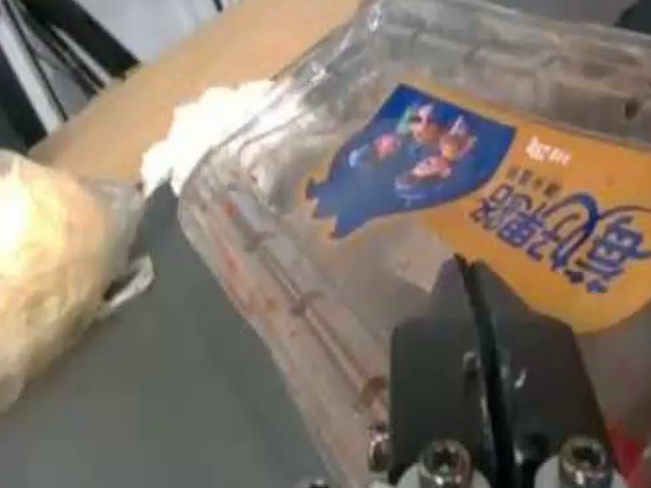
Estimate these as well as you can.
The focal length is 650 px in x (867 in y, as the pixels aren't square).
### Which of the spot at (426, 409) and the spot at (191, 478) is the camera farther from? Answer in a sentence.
Given the spot at (426, 409) and the spot at (191, 478), the farther one from the lens is the spot at (191, 478).

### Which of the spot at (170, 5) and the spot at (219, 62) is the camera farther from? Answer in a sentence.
Given the spot at (170, 5) and the spot at (219, 62), the farther one from the lens is the spot at (170, 5).

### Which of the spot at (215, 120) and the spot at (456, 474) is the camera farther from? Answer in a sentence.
Given the spot at (215, 120) and the spot at (456, 474), the farther one from the lens is the spot at (215, 120).

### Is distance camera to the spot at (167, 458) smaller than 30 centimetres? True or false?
true

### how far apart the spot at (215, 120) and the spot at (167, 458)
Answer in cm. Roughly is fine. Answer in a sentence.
In the real scene, the spot at (215, 120) and the spot at (167, 458) are separated by 15 centimetres, point to point.

